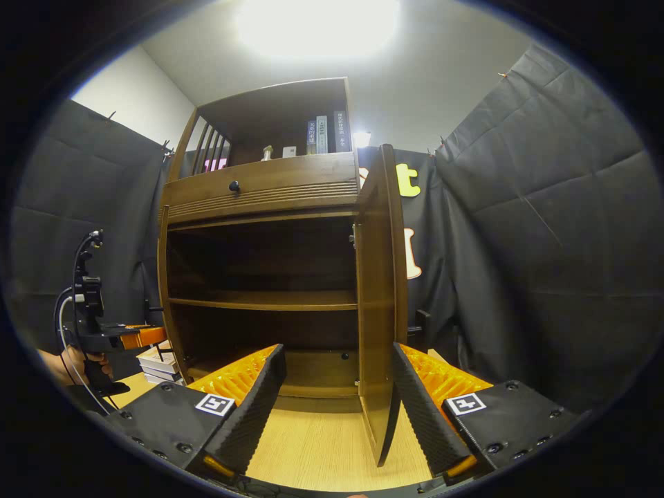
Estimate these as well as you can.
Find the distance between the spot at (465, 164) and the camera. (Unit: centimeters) 94.0
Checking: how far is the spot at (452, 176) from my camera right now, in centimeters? 110.0
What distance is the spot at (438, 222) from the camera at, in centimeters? 126.2
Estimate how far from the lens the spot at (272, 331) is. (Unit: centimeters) 85.9
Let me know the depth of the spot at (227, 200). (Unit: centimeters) 48.7
